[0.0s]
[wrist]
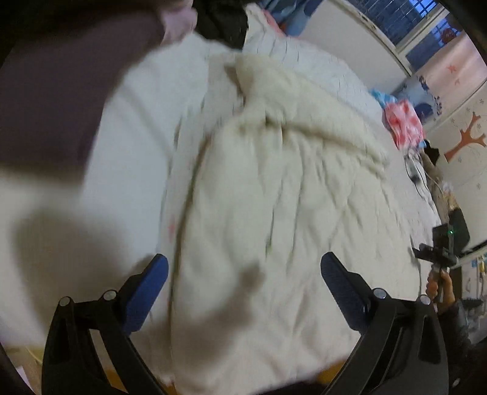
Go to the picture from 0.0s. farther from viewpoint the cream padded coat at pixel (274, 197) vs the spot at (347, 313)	the cream padded coat at pixel (274, 197)
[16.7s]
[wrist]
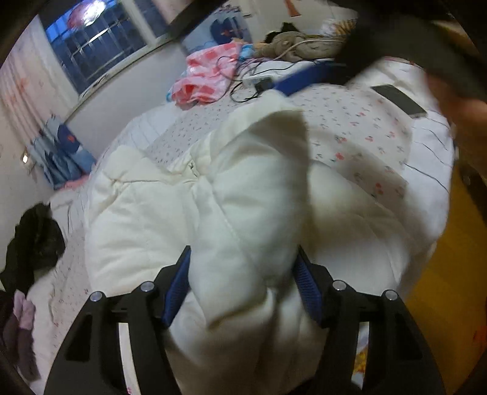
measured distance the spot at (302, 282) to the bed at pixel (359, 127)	12.2 inches
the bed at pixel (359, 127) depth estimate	10.7 inches
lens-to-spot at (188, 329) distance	2.6 inches
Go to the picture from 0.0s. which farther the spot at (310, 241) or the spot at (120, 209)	the spot at (310, 241)
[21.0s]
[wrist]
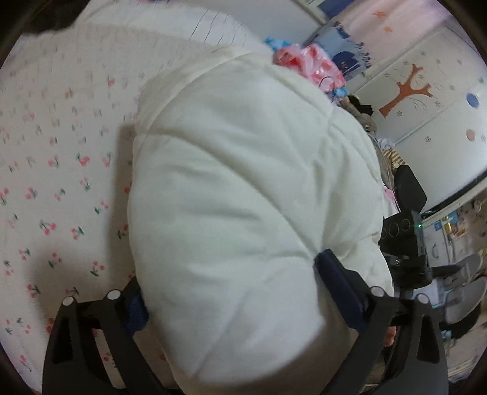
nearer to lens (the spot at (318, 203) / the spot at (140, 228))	the spot at (140, 228)
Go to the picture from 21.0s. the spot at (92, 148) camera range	5.7 inches
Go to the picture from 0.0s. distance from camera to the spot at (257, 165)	8.4 inches
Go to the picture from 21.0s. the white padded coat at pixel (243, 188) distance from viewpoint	3.6 inches
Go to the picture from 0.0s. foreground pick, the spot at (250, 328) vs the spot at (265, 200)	the spot at (250, 328)
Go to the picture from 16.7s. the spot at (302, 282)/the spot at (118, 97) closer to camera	the spot at (302, 282)
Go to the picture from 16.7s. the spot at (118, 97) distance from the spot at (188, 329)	50.2 inches
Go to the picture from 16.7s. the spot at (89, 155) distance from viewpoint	31.9 inches
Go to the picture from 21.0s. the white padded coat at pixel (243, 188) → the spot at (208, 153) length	1.0 inches
